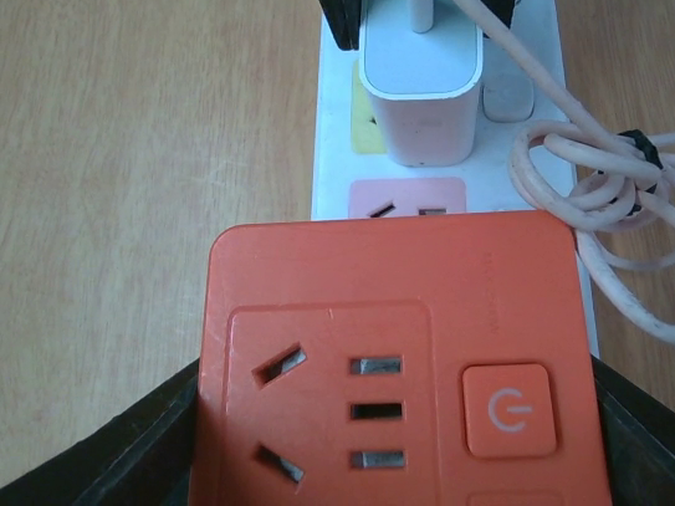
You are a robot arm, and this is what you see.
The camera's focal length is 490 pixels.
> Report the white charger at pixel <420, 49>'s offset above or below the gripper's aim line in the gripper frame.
Up: 5.6 cm.
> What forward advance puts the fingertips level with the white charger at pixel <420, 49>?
3.9 cm.
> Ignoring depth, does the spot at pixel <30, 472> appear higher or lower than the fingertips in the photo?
Lower.
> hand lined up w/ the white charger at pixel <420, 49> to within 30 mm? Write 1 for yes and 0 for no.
0
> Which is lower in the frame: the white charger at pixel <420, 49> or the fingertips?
The fingertips.
